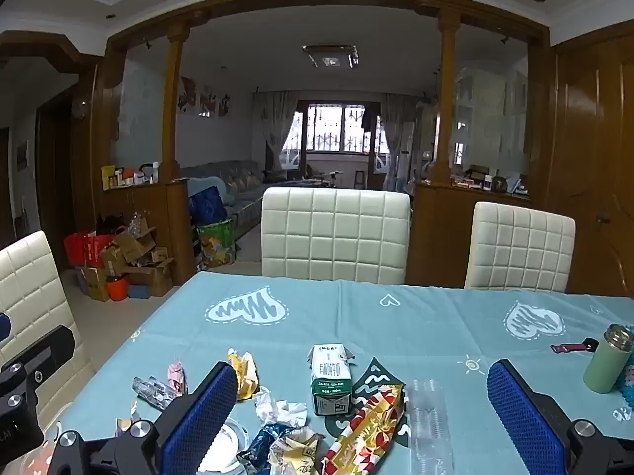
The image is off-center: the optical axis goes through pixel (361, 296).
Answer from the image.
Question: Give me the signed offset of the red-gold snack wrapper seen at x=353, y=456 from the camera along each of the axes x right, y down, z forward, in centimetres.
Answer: (-0.9, 18.1, 28.0)

